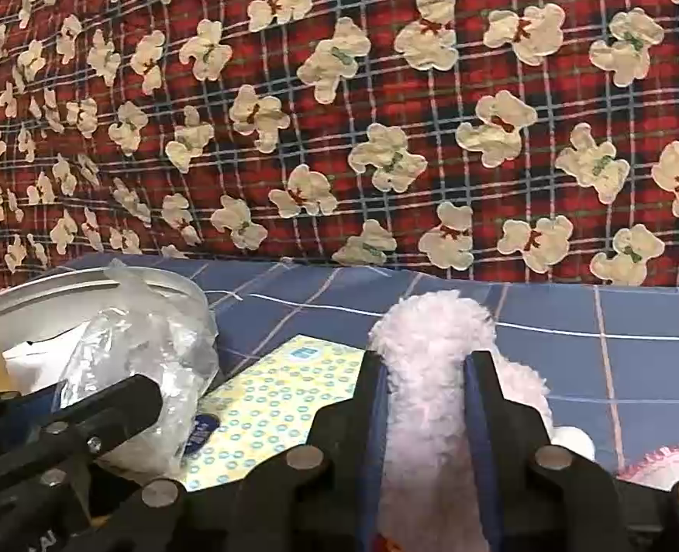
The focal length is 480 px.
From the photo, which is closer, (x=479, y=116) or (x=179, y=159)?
(x=479, y=116)

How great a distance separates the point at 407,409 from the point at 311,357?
0.487 feet

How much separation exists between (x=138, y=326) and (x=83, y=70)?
578mm

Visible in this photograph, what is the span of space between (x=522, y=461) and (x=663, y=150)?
1.363ft

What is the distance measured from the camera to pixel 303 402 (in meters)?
0.215

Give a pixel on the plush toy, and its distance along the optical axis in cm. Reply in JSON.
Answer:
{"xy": [429, 407], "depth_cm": 10.9}

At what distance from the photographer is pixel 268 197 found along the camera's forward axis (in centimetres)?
52.0

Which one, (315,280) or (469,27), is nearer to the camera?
(469,27)

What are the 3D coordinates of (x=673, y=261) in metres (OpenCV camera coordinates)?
(0.330, -0.010, 0.389)

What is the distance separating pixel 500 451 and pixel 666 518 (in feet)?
0.111

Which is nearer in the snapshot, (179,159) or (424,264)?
(424,264)

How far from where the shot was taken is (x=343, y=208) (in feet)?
1.621

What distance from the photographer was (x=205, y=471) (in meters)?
0.177

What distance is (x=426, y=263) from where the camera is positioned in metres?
0.496

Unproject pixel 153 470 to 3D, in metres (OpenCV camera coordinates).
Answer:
(-0.071, 0.071, 0.155)

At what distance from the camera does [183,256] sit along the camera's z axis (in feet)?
2.076

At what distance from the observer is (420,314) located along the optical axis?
0.121 metres

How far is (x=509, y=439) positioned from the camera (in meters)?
0.083
